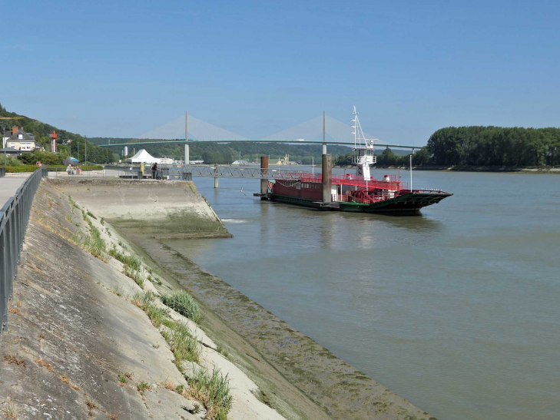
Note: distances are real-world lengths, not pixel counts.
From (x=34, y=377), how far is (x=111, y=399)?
765 mm

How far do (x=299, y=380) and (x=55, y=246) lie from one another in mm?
5496

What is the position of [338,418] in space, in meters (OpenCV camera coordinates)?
(0.92, 3.26, 8.70)

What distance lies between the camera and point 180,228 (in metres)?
28.9

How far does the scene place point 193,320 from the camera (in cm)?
1086

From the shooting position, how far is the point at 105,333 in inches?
280

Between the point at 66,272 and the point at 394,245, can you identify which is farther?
the point at 394,245

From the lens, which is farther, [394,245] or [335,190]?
[335,190]

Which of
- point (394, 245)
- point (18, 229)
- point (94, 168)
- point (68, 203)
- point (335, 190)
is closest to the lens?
point (18, 229)

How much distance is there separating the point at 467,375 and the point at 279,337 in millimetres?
3977

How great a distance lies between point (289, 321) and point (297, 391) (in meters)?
5.07

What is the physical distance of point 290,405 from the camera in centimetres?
799

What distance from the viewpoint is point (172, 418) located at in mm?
5679

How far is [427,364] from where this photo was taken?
1156 cm

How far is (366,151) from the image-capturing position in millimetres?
52318

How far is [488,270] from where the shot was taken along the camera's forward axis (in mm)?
21490

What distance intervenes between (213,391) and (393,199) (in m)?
37.1

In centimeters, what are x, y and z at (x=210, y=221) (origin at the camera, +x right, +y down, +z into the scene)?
(-373, 62, 2990)

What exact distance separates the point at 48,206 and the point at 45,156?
173ft

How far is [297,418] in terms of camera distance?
24.8 ft

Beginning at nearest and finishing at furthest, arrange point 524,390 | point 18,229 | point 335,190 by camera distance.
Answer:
point 18,229 → point 524,390 → point 335,190

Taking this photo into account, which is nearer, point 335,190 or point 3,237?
point 3,237

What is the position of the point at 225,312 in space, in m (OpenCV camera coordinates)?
(-1.38, 2.60, 14.03)
